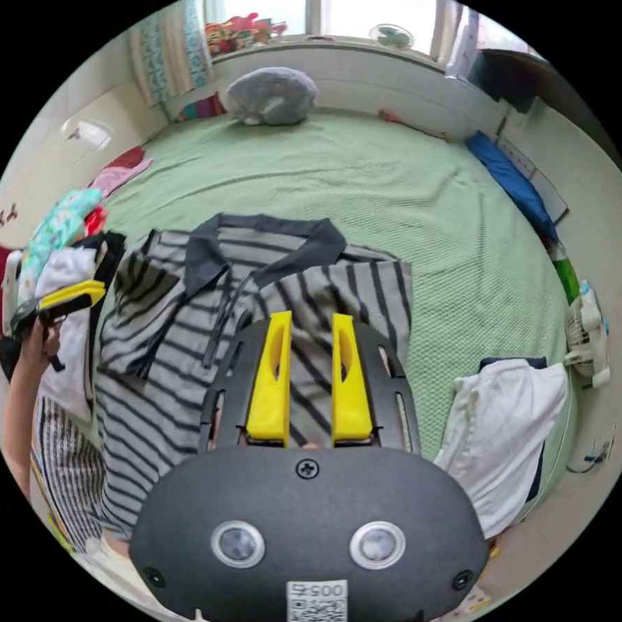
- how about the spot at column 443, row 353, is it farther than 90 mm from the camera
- Yes.
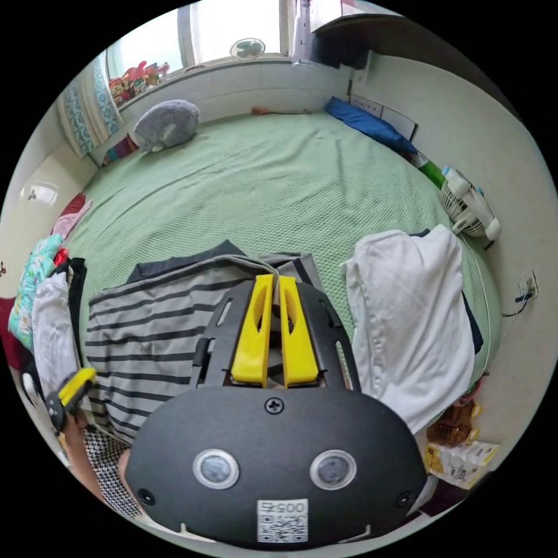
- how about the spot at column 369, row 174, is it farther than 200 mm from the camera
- Yes.
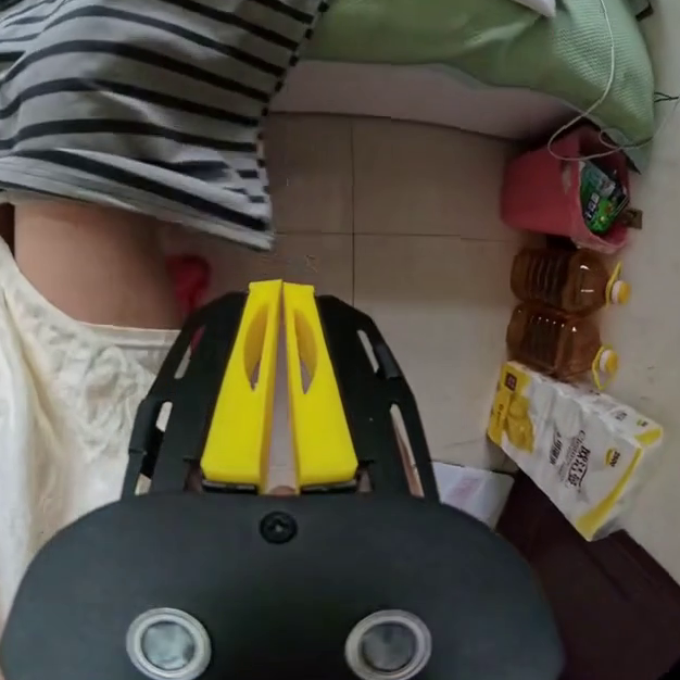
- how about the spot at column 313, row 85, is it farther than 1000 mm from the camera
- No.
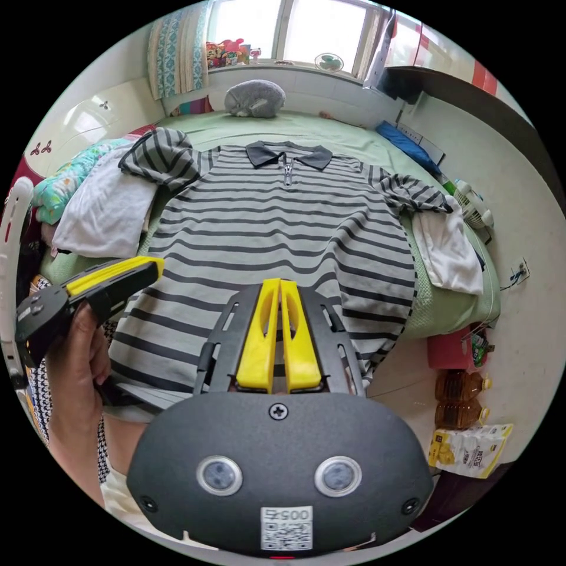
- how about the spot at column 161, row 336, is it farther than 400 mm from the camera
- No.
